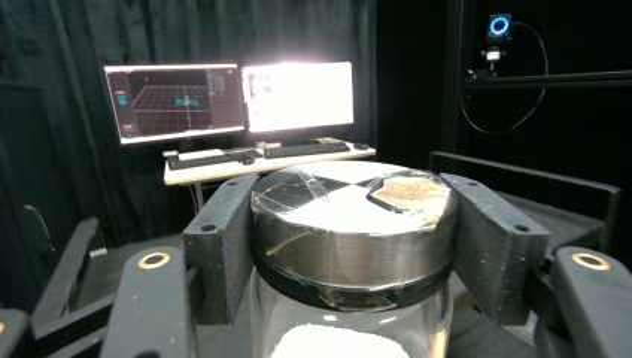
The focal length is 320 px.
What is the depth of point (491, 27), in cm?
121.9
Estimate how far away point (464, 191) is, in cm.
8.8
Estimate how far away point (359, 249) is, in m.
0.070
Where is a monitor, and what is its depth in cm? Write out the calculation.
Pixel: (176, 100)
Edges: (112, 105), (240, 93)
Apparent span = sqrt((240 - 112)^2 + (105 - 93)^2) = 129 px
Physical span ≈ 67.5 cm
Distance = focal length * physical span / apparent span = 320 * 67.5 / 129 = 167.4 cm
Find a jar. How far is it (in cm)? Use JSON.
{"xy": [356, 218], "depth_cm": 7.5}
